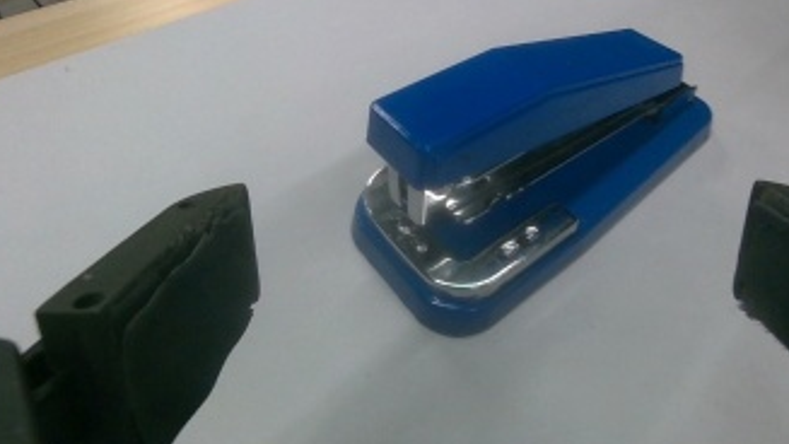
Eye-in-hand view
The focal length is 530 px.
### How far away from the viewer does the blue stapler at (529, 141) sit? Report lengths in cm. A rough figure will do. Write numbers in words.
Fourteen centimetres

### How long is the blue stapler at (529, 141) at its longest point? Report lengths in cm. A rough figure will do. Write numbers in words.
Twelve centimetres

